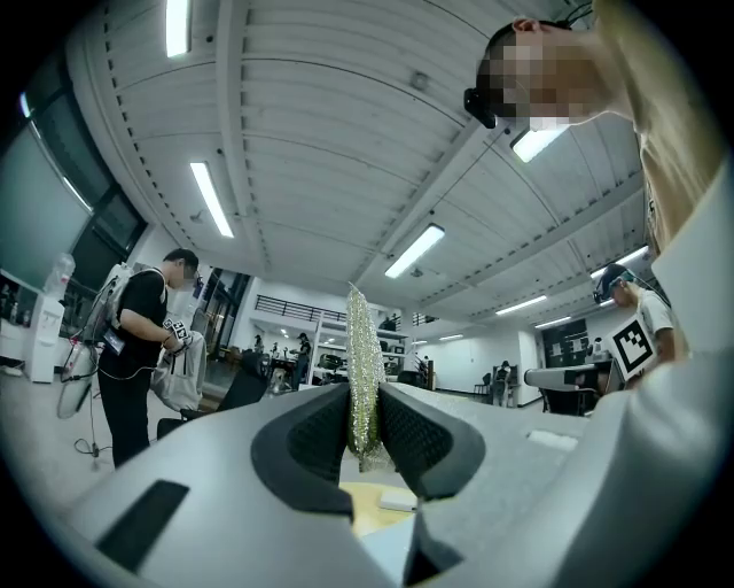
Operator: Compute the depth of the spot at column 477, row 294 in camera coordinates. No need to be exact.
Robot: That's 3.74 metres.
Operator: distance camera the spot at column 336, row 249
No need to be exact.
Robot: It's 2.84 metres away.
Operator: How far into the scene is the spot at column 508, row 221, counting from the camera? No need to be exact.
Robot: About 1.80 metres.
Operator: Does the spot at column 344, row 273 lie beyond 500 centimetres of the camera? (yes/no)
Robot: No
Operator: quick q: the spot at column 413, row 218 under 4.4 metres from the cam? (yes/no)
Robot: Yes
